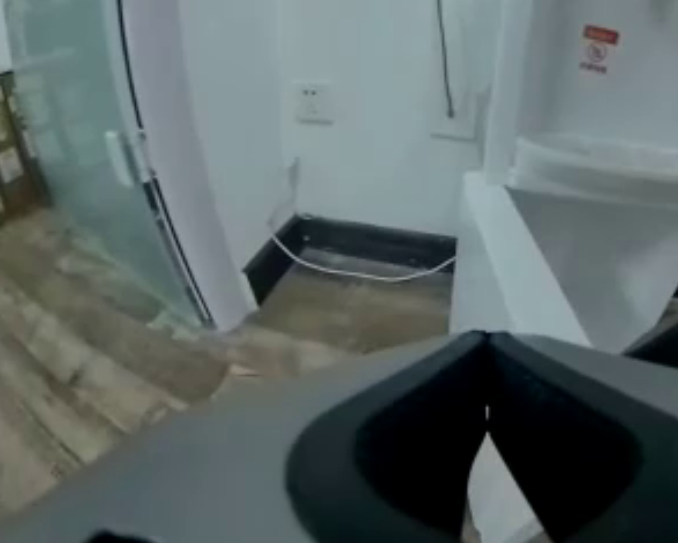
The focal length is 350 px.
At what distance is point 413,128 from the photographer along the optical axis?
59.7 cm

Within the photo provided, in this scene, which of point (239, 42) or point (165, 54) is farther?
point (239, 42)

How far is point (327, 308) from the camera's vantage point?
77.2 cm

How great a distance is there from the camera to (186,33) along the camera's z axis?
45.3 cm

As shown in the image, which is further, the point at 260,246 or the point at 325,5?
the point at 260,246

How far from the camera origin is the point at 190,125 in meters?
0.533

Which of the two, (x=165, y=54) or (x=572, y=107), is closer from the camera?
(x=572, y=107)

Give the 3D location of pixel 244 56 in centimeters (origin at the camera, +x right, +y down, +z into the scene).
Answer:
(-18.9, -35.7, 56.1)

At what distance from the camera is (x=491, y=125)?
0.288 m

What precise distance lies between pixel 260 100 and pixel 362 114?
0.645 feet

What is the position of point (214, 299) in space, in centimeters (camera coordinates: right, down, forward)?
(-23.6, 5.6, 71.2)

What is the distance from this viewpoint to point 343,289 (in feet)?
2.635

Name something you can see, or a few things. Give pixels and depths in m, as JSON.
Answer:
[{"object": "red label", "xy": [600, 51], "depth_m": 0.214}]

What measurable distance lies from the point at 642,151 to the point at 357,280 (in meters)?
0.637

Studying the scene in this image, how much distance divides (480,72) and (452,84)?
0.054 meters

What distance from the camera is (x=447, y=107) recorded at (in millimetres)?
539

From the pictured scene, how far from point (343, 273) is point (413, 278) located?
0.520ft

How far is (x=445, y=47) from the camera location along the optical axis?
1.549 ft
